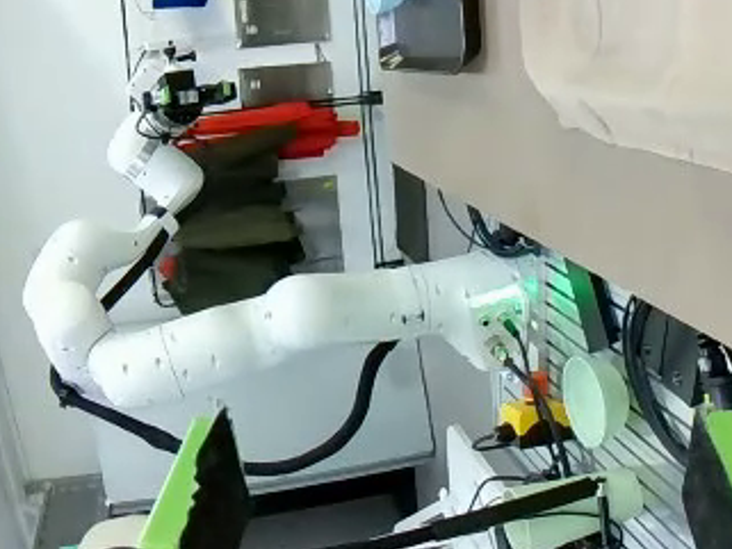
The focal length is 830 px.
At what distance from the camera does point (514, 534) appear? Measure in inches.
About 36.6in.

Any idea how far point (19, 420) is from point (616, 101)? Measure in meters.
About 4.456m.

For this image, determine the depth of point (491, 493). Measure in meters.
Estimated at 1.331m.

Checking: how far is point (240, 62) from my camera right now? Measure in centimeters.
421.2cm, roughly.

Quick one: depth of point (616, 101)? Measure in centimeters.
Around 56.4cm.

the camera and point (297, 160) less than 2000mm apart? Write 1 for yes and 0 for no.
0

